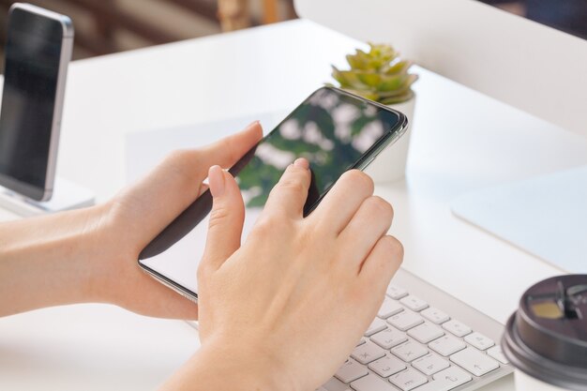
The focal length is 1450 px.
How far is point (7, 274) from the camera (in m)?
0.743
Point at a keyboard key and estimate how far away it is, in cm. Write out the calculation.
Pixel: (474, 361)
Opposite edges: (451, 355), (499, 367)
Size in pixels = sqrt((499 - 451)**2 + (367 - 355)**2) = 49 px
Actual size ~ 2.2 cm
Depth = focal length * actual size / size in pixels = 1450 * 2.2 / 49 = 65.1 cm
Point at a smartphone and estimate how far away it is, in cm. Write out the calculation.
Pixel: (264, 164)
Opposite edges: (146, 271), (379, 104)
Size in pixels = sqrt((379 - 146)**2 + (271 - 104)**2) = 287 px
Actual size ~ 14.3 cm
Depth = focal length * actual size / size in pixels = 1450 * 14.3 / 287 = 72.2 cm
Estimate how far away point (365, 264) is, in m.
0.634
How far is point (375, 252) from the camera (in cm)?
63.6
